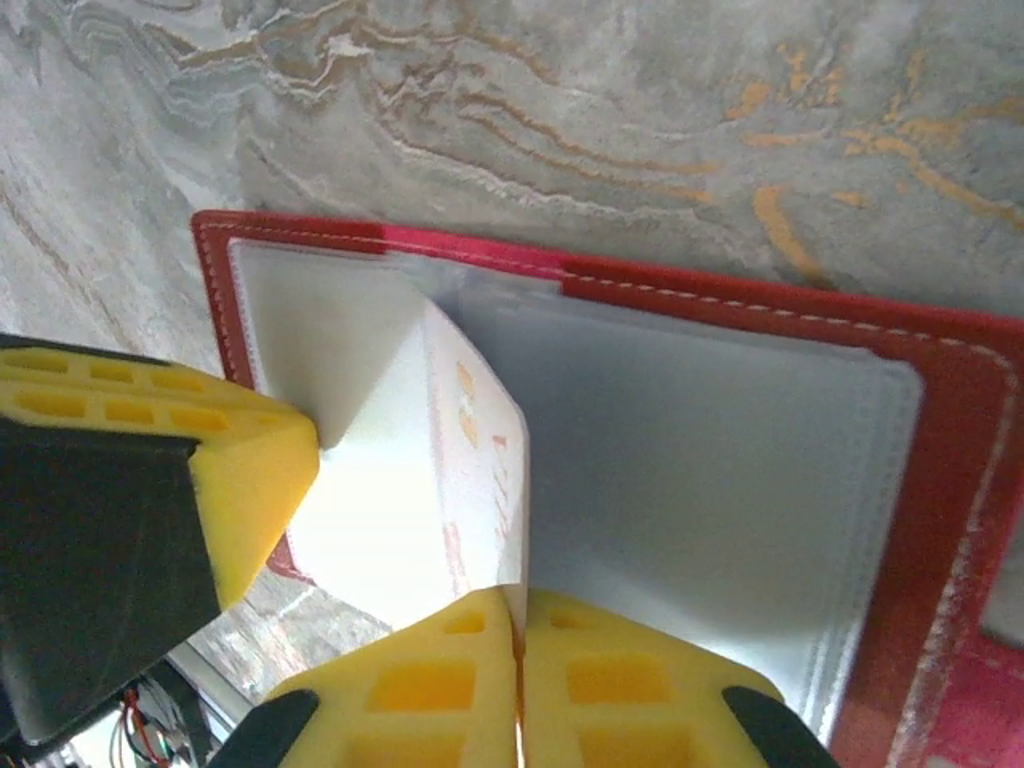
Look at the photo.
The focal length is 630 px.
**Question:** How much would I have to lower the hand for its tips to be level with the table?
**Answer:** about 0.025 m

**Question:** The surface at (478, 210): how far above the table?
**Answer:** about 0.000 m

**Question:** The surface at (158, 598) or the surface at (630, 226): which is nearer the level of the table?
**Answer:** the surface at (630, 226)

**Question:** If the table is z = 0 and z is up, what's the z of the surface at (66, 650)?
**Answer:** about 0.067 m

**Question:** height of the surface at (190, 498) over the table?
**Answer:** about 0.044 m

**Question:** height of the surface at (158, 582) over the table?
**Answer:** about 0.052 m

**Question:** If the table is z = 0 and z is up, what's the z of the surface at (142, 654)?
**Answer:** about 0.058 m

